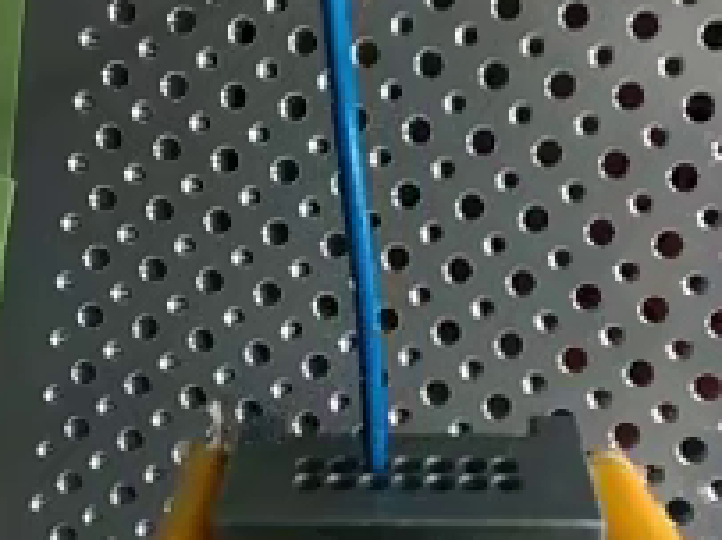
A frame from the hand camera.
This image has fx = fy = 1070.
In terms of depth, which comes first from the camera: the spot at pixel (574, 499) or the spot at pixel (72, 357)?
the spot at pixel (574, 499)
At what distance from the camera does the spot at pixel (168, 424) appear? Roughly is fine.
36 cm
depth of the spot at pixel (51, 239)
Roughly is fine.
36 cm
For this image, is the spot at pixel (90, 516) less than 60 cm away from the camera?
yes
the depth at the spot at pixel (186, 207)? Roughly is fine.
35 cm
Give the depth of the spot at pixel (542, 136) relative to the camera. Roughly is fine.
32 cm
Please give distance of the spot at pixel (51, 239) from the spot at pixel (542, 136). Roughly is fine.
17 cm
